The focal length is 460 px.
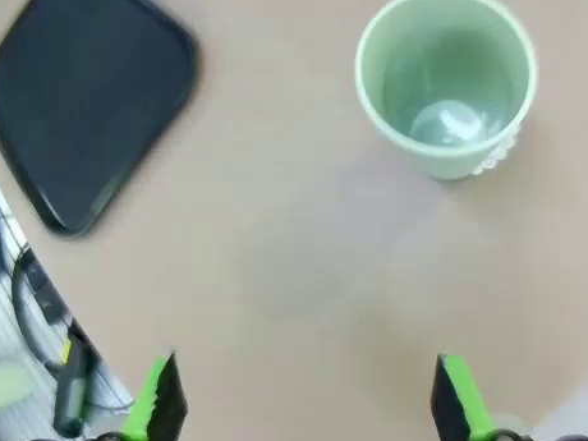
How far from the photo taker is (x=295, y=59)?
0.399 meters

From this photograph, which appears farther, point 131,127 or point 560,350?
point 131,127

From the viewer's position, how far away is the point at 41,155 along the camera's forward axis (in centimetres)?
50.2

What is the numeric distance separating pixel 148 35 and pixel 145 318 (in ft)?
0.973

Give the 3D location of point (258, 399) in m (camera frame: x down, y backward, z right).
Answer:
(0.161, -0.399, -0.032)

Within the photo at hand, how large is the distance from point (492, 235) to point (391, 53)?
6.79 inches

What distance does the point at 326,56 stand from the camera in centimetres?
39.0

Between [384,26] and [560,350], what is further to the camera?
[560,350]

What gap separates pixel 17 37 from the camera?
0.539m

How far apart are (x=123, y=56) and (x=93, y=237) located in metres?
0.199

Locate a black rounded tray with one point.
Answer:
(83, 83)

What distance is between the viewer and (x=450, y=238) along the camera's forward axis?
0.351 meters

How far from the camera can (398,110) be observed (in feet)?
0.993

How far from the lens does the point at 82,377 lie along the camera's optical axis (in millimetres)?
608

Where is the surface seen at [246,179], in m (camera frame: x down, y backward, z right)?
(-0.036, -0.410, -0.042)

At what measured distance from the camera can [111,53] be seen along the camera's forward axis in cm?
47.2

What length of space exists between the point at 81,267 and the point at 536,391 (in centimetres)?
46.2
